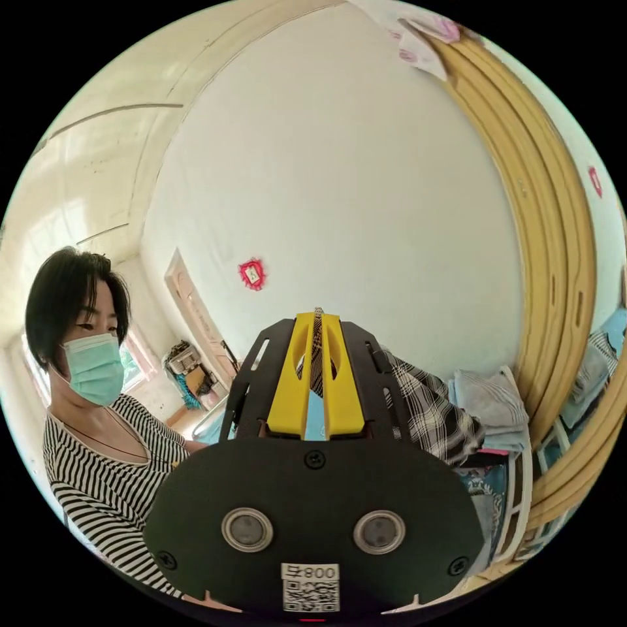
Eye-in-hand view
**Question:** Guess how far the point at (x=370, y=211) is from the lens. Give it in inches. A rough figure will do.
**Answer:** Estimated at 23 inches.

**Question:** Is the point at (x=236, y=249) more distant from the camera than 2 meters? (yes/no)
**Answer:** no

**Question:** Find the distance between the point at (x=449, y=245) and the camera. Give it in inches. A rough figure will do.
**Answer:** Looks like 19 inches.

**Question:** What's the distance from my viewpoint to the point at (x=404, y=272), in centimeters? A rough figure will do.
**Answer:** Close to 61 centimeters.

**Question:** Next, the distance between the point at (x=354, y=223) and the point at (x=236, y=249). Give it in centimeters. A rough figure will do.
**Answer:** It comes to 78 centimeters.

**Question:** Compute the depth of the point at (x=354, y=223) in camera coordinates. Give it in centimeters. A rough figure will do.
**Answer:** Its depth is about 63 centimeters.

